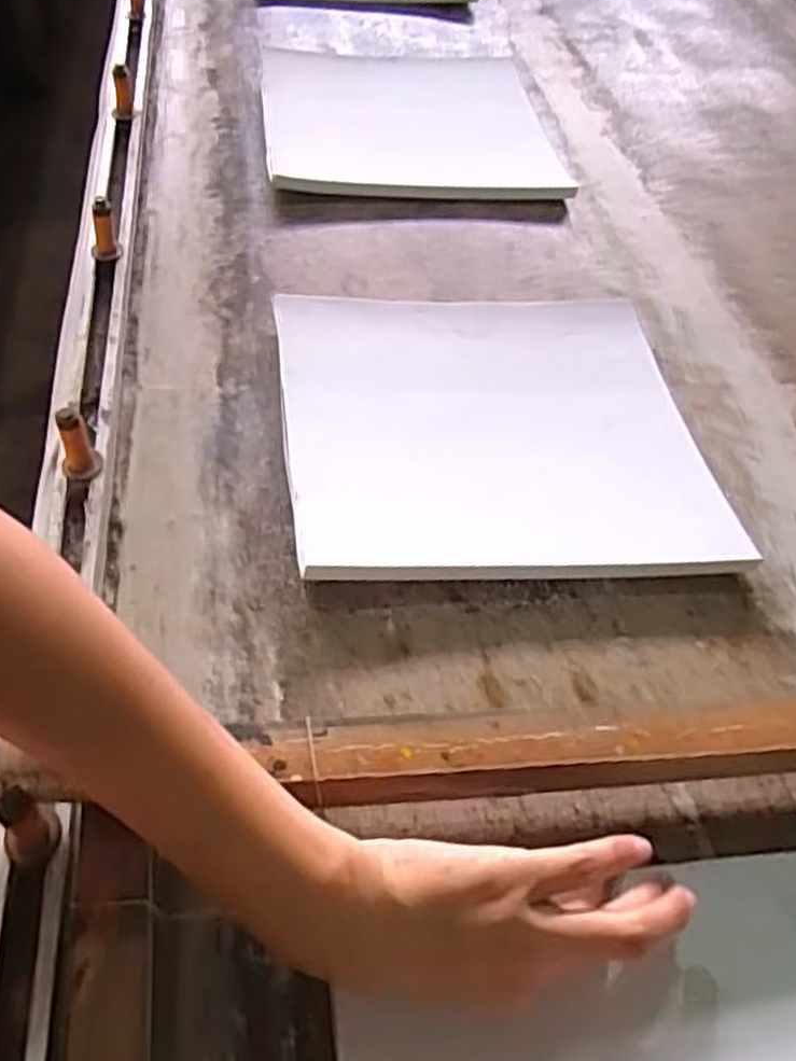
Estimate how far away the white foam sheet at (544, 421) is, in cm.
54.5
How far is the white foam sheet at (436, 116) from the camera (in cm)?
80.7
